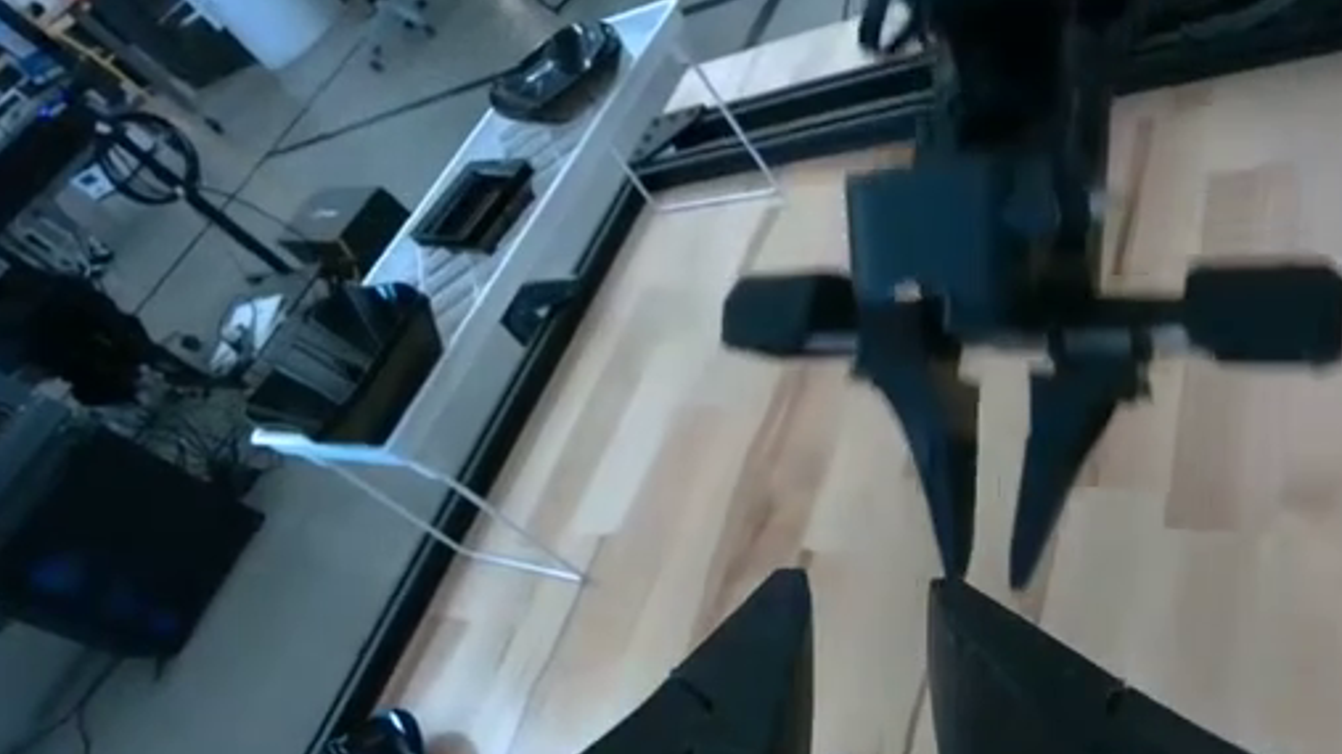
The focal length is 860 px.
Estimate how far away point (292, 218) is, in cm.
331.0
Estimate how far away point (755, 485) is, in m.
0.491
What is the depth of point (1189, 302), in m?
0.228
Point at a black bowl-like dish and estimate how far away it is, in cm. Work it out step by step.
Pixel: (551, 85)
Edges: (509, 118), (615, 34)
Size in pixels = √((615 - 509)² + (118 - 34)²) = 135 px
Physical size ≈ 8.2 cm
Distance = focal length × physical size / size in pixels = 860 × 8.2 / 135 = 52.2 cm
